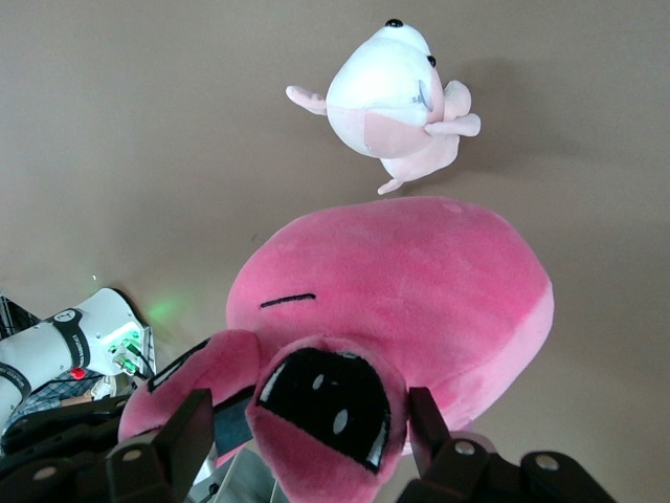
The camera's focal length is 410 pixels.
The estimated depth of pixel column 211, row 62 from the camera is 58.7 centimetres.
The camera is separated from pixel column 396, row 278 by 16.3 centimetres.
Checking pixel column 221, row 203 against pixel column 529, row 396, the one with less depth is pixel column 529, row 396.
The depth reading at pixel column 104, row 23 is 66.2 centimetres.
